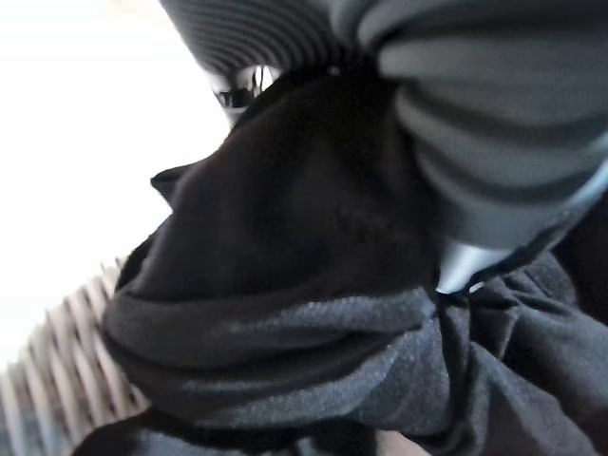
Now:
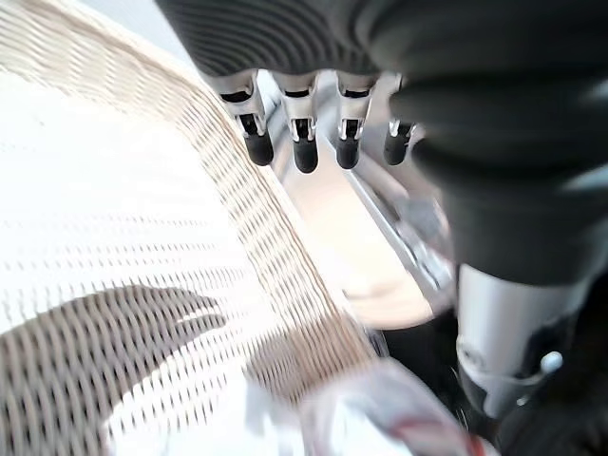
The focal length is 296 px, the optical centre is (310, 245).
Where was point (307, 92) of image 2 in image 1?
moved
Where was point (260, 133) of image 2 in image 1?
moved
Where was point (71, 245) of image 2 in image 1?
out of view
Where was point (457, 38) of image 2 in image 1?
on the gripper
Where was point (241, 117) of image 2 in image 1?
moved
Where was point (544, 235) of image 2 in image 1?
on the gripper
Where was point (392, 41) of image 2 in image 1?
on the gripper
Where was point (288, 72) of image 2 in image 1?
on the gripper
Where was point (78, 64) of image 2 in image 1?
out of view
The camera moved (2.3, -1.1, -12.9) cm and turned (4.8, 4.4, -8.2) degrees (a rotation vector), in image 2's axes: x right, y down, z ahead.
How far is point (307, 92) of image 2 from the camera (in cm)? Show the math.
Same point in image 1: it moved, so can't triangulate
Depth ≈ 12.1 cm
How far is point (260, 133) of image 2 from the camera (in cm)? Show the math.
Same point in image 1: it moved, so can't triangulate
Depth ≈ 13.8 cm
